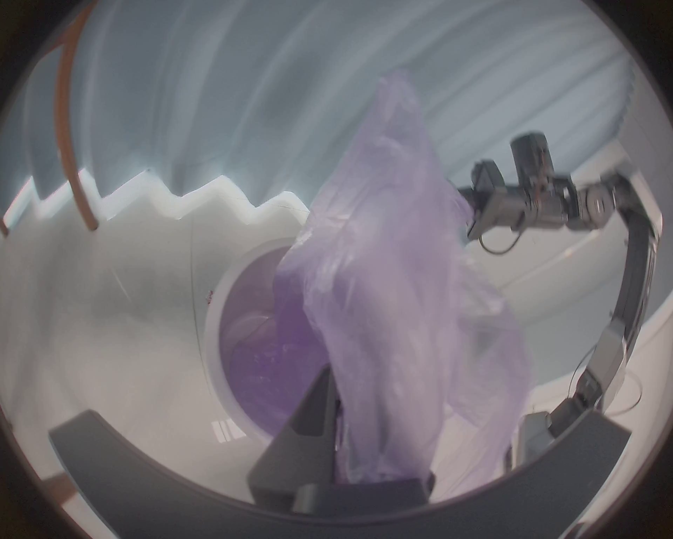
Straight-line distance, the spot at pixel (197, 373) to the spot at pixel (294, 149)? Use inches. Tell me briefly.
~19.0 inches
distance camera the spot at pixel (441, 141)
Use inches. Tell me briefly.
Approximately 17.2 inches.
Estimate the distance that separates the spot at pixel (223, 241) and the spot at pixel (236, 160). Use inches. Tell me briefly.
Estimated: 8.3 inches.
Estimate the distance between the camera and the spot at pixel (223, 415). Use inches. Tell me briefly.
Approximately 9.1 inches.
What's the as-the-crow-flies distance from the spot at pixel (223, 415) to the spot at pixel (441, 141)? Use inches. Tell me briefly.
About 33.8 inches.
